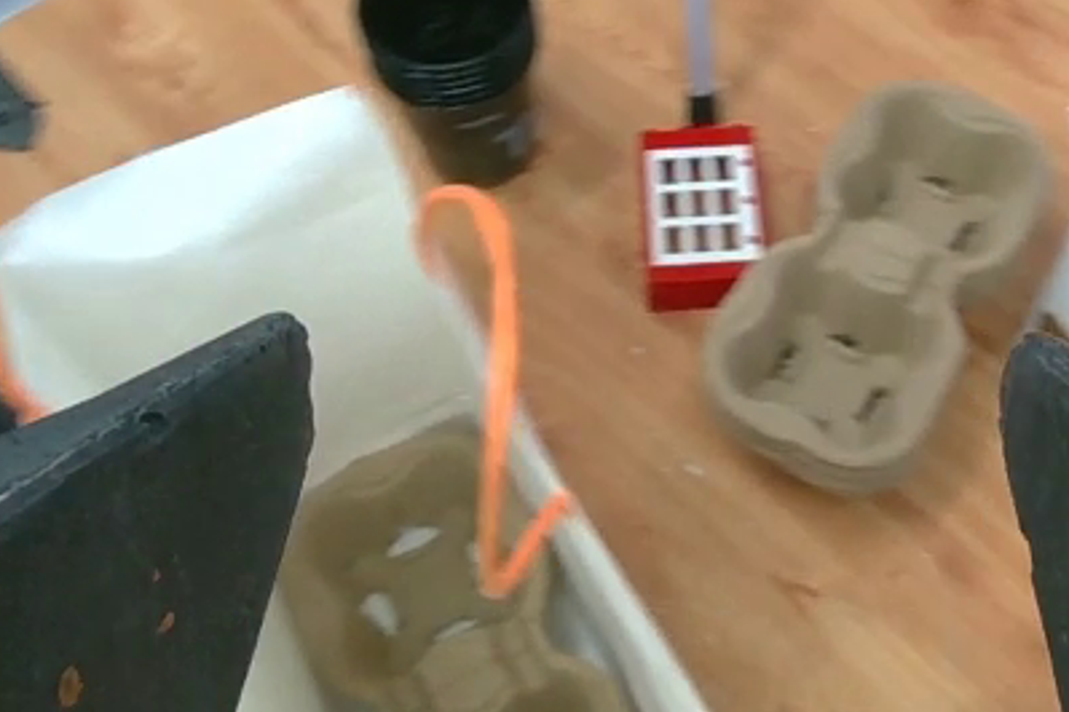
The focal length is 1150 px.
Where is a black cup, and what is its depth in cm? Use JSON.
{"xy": [446, 9], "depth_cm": 61.8}
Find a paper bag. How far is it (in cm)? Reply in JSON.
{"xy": [247, 223], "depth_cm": 35.5}
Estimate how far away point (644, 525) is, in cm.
54.2
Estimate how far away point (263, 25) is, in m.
0.718
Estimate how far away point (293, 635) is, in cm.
45.7
